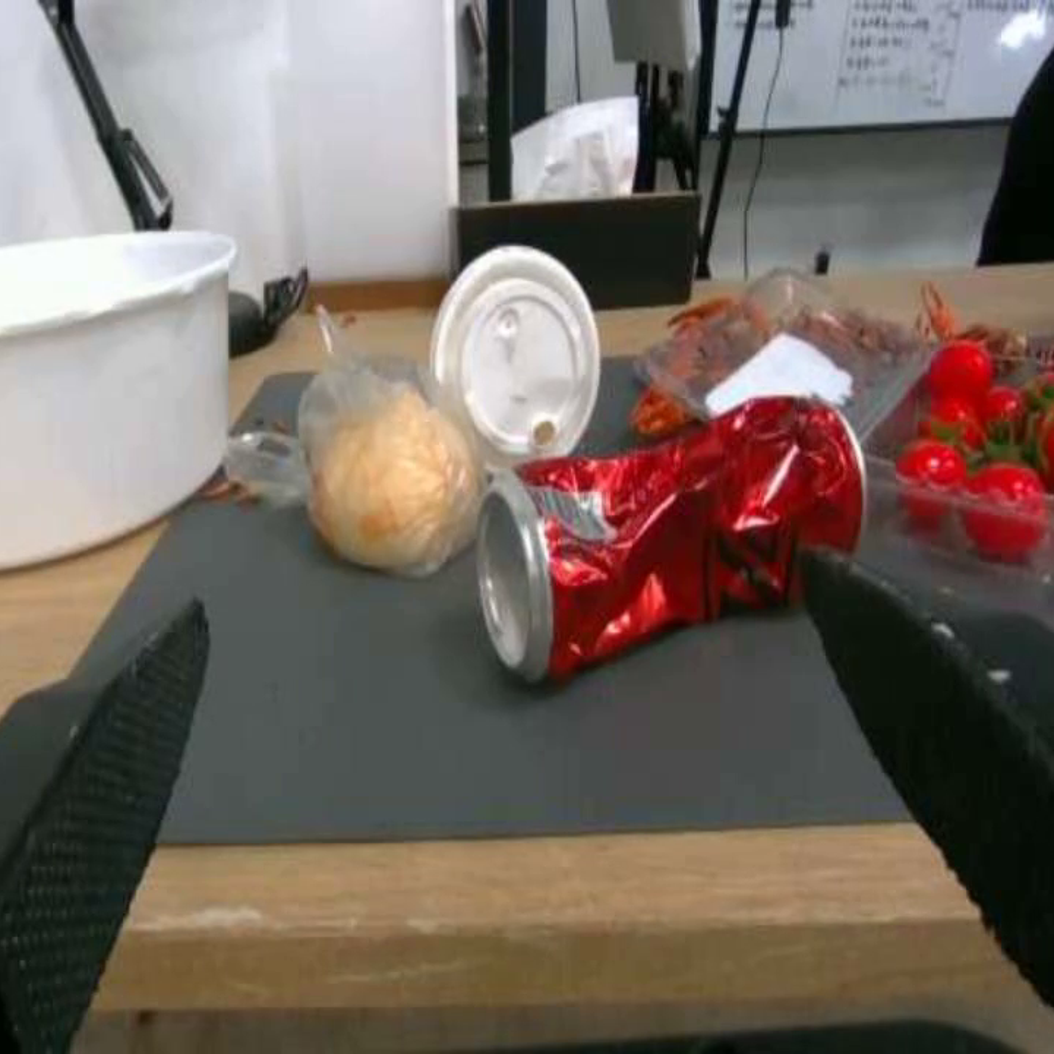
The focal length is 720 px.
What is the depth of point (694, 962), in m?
0.18
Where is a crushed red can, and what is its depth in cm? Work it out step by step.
Location: (602, 551)
Opposite edges: (479, 588), (864, 480)
Apparent span = √((864 − 479)² + (588 − 480)²) = 400 px
True span ≈ 14.0 cm
Depth = focal length × true span ÷ apparent span = 720 × 14.0 ÷ 400 = 25.2 cm
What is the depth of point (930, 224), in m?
2.55
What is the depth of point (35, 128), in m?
0.71
